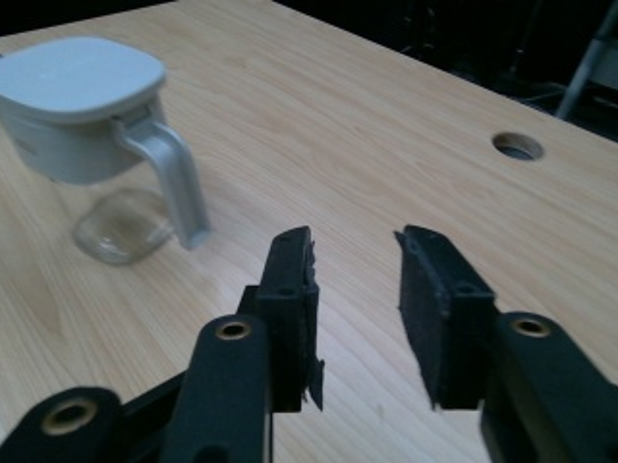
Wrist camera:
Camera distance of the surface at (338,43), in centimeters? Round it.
56 centimeters.
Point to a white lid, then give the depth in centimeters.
(78,116), 20 centimeters
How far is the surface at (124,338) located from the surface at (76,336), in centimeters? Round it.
3 centimeters.
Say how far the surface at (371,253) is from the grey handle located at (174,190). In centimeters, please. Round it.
14 centimeters.
